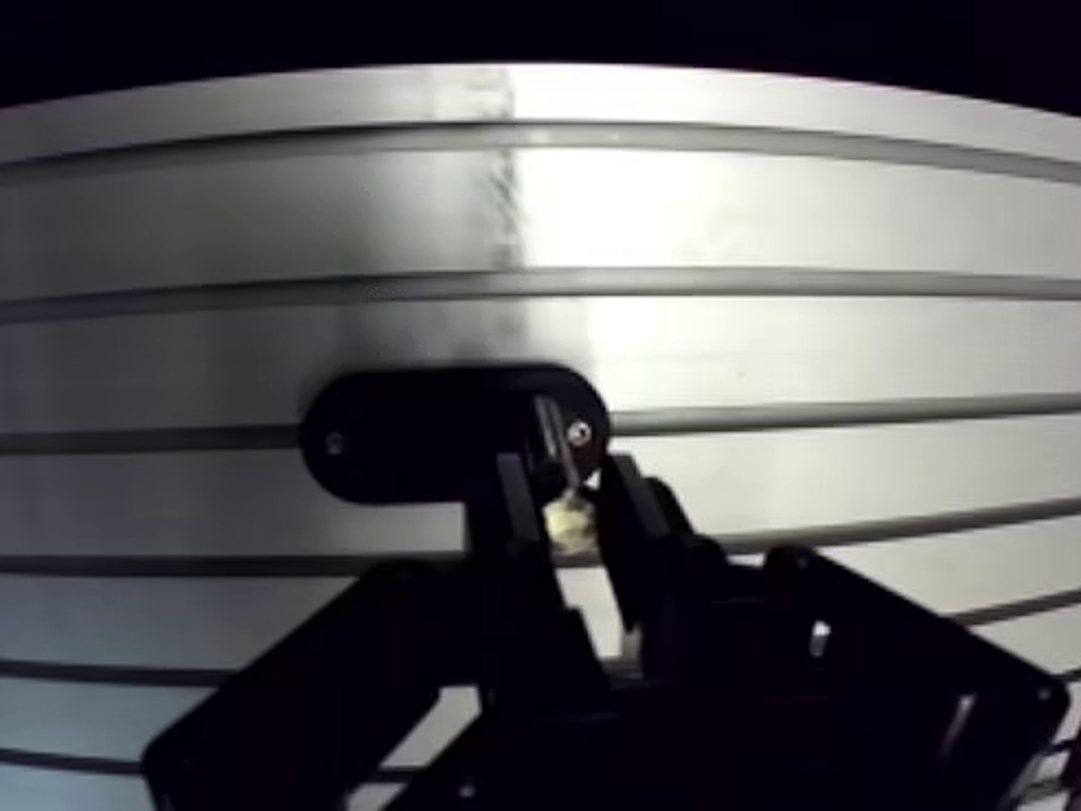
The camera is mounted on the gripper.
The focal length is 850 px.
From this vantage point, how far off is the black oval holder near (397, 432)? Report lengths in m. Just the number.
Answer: 0.280
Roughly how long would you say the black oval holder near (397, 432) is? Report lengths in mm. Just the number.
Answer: 105
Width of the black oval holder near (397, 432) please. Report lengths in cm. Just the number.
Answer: 4.5
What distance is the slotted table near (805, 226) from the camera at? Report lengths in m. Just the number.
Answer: 0.271
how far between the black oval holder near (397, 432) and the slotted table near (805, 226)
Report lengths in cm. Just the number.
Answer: 16.2
